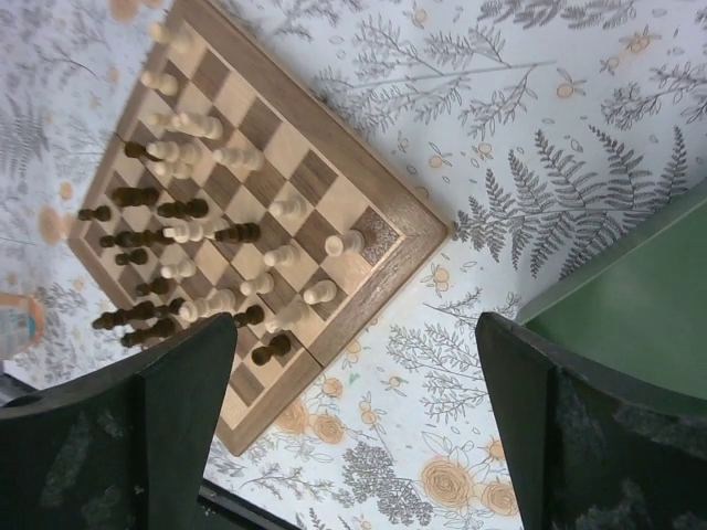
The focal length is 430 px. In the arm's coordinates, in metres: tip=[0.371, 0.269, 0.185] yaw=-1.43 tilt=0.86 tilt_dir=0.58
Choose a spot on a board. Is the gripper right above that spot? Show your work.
Board: at (232, 82)
Spot straight below the gripper: (465, 271)
Error right in the image ≈ -0.172 m
Error up in the image ≈ 0.143 m
Image right, in the arm's axes = (cos(yaw), sin(yaw)) = (cos(-1.43), sin(-1.43)) = (0.140, -0.990)
Image up, in the arm's axes = (-sin(yaw), cos(yaw)) = (0.990, 0.140)
Move = error right · image right + error up · image up = -0.172 · (0.140, -0.990) + 0.143 · (0.990, 0.140) = (0.117, 0.190) m
New position = tip + move = (0.371, 0.269) + (0.117, 0.190) = (0.488, 0.459) m
Length of the move = √(0.117² + 0.190²) = 0.223 m
Lined up (within 0.02 m)? 0.223 ≥ 0.02, so no
